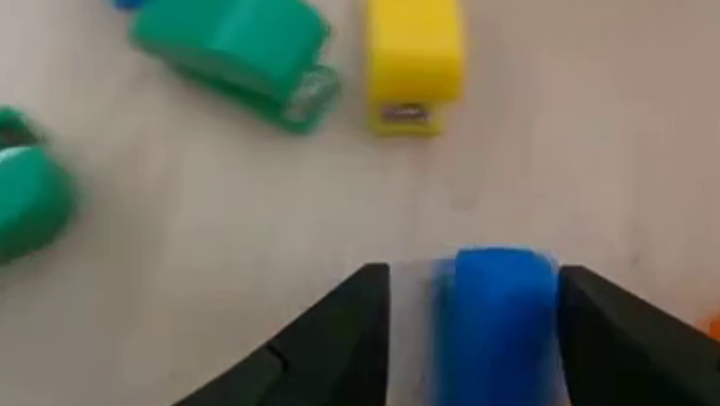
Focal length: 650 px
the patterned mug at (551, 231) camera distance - not in view
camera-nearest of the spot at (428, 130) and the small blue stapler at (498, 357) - the small blue stapler at (498, 357)
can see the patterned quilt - false
